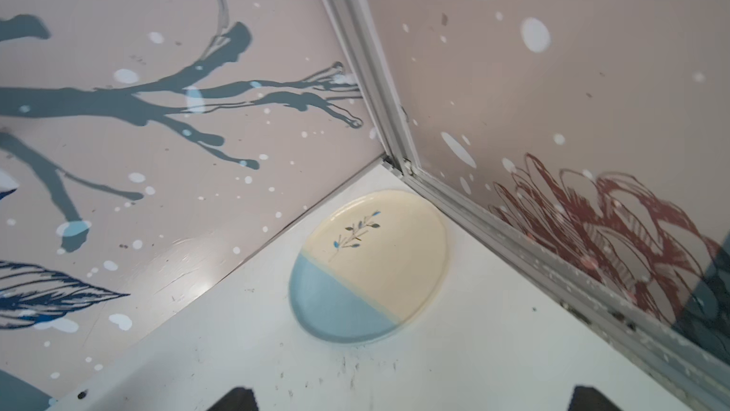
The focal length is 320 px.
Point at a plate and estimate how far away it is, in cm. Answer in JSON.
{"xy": [369, 262], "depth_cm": 39.1}
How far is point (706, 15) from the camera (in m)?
0.16
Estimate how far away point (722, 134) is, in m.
0.19
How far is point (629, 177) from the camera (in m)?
0.26
